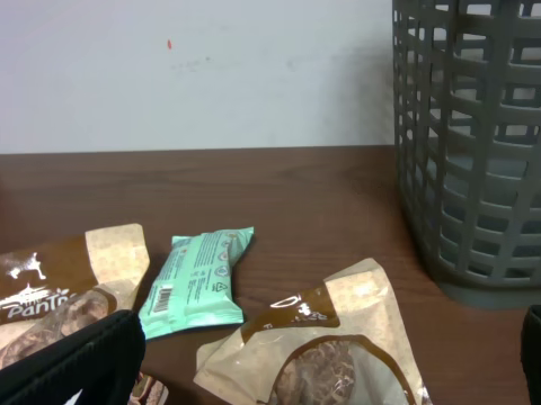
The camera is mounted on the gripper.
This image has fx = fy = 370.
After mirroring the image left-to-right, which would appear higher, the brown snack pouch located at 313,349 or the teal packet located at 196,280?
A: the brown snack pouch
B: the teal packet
B
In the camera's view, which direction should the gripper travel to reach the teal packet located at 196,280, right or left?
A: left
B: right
A
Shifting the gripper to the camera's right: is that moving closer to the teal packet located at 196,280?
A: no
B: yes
A
